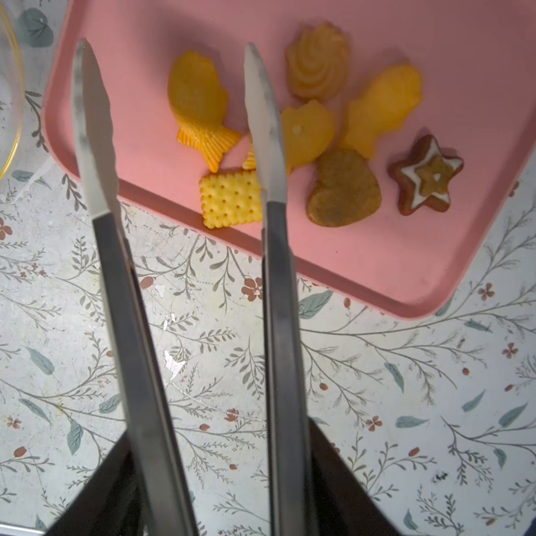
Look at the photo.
Query: Would you say the pink tray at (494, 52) is left or right of the gripper?
Result: Right
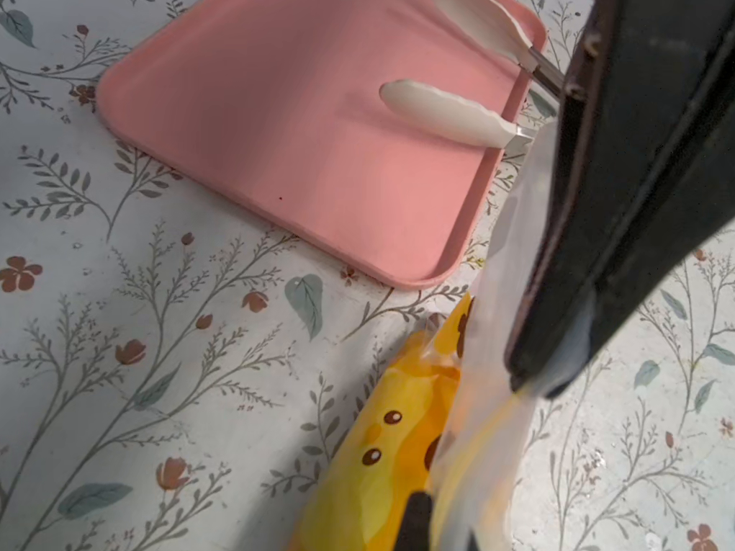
Query: Would you say the pink tray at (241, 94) is left or right of the gripper?
Result: Left
